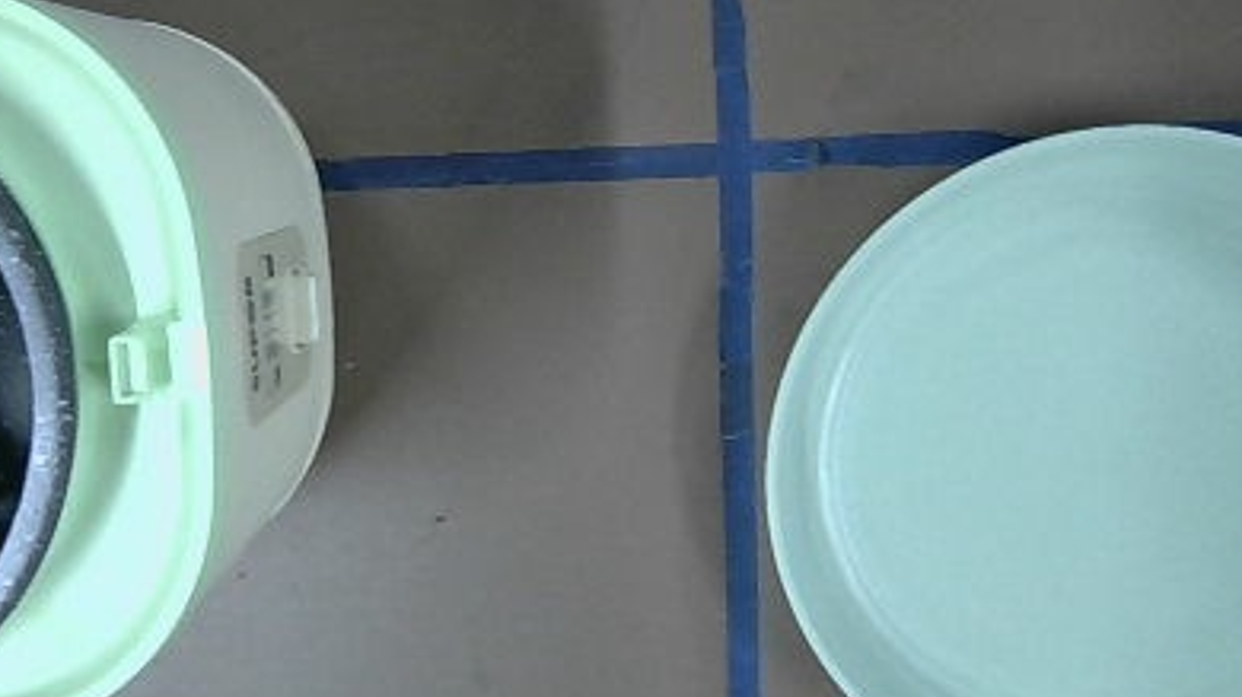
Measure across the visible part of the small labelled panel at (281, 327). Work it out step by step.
Actual size: about 4.1 cm
Edge pixels: (276, 234), (285, 399)
Size in the image = sqrt((285 - 276)^2 + (399 - 234)^2) = 165 px
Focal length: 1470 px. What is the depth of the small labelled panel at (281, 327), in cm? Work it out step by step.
Depth = focal length * actual size / size in the image = 1470 * 4.1 / 165 = 36.5 cm
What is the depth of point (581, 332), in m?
0.45
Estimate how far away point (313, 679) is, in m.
0.47
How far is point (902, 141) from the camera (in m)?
0.44
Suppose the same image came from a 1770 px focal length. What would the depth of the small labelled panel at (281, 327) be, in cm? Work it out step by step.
Depth = focal length * actual size / size in the image = 1770 * 4.1 / 165 = 44.0 cm
